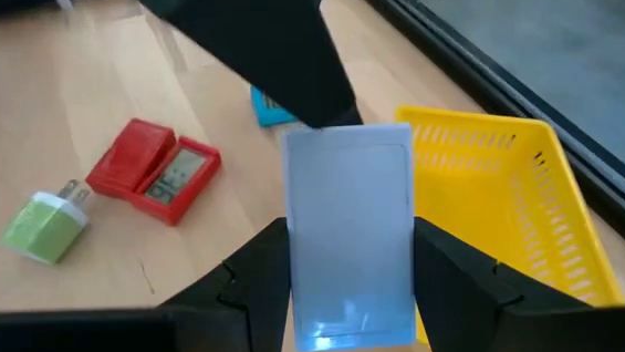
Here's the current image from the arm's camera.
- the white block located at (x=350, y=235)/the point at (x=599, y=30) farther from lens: the point at (x=599, y=30)
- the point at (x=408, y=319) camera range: 96 mm
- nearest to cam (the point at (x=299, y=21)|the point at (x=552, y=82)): the point at (x=299, y=21)
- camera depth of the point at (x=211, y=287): 65 mm
